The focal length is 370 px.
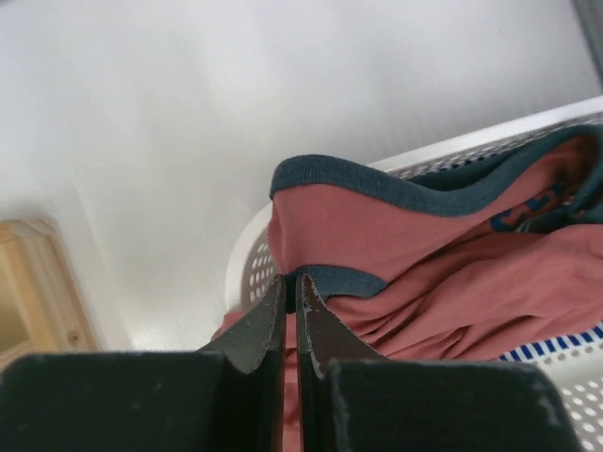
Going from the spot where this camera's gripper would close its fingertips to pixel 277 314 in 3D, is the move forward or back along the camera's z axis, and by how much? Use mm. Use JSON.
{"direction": "back", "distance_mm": 50}

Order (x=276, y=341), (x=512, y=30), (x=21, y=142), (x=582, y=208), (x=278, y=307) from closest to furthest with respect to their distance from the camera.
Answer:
1. (x=276, y=341)
2. (x=278, y=307)
3. (x=582, y=208)
4. (x=512, y=30)
5. (x=21, y=142)

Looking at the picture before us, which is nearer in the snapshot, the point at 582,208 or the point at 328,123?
the point at 582,208

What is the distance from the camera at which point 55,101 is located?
322 mm

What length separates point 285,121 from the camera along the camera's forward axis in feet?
1.04

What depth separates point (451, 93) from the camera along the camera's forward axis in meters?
0.31

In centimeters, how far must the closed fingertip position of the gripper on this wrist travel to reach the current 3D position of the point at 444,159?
14.5

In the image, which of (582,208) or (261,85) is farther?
(261,85)

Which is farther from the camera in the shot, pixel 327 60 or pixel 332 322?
pixel 327 60

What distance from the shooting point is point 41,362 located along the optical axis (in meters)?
0.03

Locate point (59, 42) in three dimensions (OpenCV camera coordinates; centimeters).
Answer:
(-21.1, -16.2, 31.8)

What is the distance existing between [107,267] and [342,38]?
28.8 centimetres

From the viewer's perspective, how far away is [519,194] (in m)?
0.24

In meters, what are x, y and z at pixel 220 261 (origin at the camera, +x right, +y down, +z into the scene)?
(-0.072, 0.028, 0.326)

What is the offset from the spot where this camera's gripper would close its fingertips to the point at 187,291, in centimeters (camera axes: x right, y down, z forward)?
(-9.8, 3.5, 18.0)

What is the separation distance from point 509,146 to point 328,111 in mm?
142

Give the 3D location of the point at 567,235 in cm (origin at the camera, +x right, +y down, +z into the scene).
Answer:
(15.8, 0.4, 21.7)

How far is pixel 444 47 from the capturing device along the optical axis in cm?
30.7

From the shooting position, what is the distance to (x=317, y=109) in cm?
31.5

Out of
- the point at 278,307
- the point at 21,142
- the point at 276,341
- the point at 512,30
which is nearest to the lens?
the point at 276,341

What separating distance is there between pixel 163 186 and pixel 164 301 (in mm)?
103

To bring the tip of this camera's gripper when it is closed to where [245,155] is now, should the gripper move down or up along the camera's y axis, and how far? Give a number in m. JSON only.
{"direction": "up", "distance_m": 0.084}

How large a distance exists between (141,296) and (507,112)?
0.36m

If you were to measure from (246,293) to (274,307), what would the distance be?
145 millimetres

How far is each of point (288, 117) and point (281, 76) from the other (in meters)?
0.04

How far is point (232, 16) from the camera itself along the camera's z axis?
12.27 inches

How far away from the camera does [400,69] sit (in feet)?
1.02
